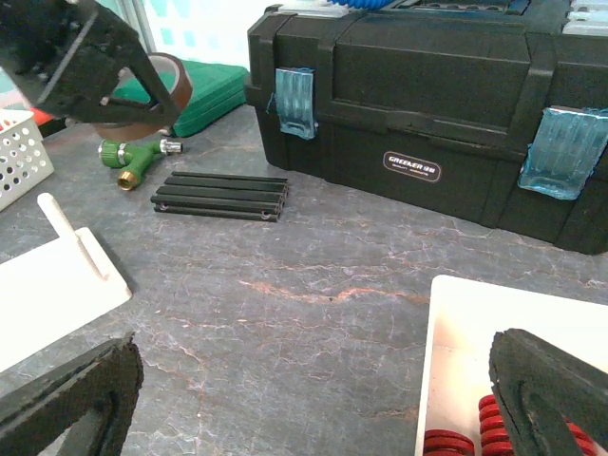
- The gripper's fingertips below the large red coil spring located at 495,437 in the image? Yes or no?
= No.
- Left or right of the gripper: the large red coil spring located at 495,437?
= right
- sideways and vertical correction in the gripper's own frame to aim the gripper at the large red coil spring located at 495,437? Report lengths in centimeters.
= 10.8 to the right, 12.8 down
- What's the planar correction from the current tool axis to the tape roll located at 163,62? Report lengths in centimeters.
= 11.9 to the left, 5.7 up
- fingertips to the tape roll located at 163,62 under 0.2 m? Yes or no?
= No.
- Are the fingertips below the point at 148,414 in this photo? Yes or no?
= No.
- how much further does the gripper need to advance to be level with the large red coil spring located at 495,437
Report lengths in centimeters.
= 6.3
